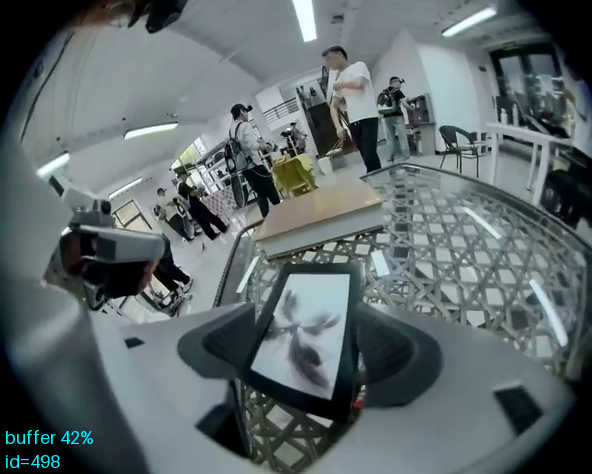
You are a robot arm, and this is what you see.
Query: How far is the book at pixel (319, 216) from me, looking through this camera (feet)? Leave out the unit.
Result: 0.7
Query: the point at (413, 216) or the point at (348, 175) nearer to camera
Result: point at (413, 216)
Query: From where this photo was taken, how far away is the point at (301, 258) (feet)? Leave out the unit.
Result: 0.8
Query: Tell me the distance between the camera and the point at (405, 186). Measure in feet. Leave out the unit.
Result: 1.0
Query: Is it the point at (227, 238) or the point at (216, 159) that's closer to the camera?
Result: point at (227, 238)
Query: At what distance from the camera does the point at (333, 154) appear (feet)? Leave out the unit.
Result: 10.0
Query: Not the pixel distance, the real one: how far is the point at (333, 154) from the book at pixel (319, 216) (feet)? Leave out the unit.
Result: 11.4
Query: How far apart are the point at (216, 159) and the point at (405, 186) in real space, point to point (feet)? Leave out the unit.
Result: 13.7
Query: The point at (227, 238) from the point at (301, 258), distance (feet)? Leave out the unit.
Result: 8.2
